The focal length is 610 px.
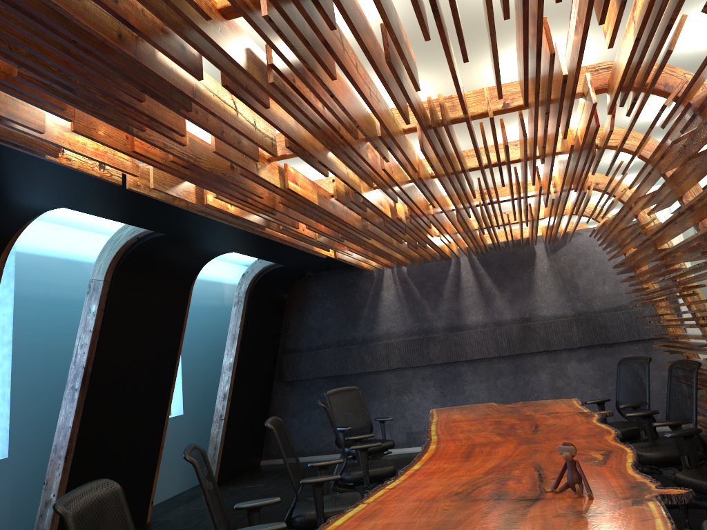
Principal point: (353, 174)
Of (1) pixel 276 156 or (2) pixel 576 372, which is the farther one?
(2) pixel 576 372

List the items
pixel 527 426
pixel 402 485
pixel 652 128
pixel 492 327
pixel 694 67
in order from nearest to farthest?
pixel 402 485, pixel 652 128, pixel 694 67, pixel 527 426, pixel 492 327

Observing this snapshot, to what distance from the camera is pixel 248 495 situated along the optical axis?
313 inches

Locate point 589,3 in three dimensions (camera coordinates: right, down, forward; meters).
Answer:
(0.98, -0.71, 2.52)

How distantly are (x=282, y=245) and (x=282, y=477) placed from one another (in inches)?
151

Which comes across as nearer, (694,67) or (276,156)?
(276,156)

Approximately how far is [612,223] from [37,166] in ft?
19.6

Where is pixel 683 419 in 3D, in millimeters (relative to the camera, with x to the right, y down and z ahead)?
(2645, 1967, 4858)

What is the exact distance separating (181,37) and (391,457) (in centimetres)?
873

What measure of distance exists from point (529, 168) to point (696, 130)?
1.96 m

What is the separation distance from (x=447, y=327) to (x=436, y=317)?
24 cm

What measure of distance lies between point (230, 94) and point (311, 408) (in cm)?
814

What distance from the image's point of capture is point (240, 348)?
9.21 m

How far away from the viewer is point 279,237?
6.58 metres

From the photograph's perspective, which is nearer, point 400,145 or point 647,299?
point 400,145

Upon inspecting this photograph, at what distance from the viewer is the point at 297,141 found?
372 centimetres

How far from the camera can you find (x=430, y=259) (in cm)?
1010

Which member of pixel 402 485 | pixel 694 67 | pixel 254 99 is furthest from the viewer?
pixel 694 67

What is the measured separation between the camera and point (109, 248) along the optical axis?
20.6 ft

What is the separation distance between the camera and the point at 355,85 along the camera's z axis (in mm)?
3009

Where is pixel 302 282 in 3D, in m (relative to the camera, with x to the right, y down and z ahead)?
(-0.92, 1.94, 10.81)

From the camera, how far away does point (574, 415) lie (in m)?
5.73

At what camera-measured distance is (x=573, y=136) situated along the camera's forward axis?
4.83 metres
